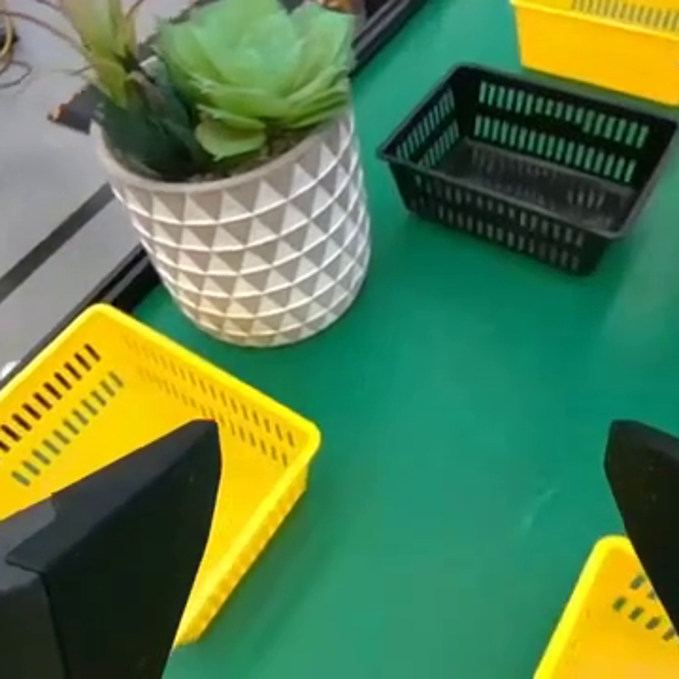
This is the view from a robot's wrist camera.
Longest side of the black basket at <527, 161> — how long in cm? Answer in a sentence.
Answer: Measured along its longest side, the black basket at <527, 161> is about 16.0 cm.
Which is farther from the spot the photo was taken from, the black basket at <527, 161> or the yellow basket at <112, 387>? Answer in a sentence.
Answer: Between the yellow basket at <112, 387> and the black basket at <527, 161>, the one that lies farther from the camera is the black basket.
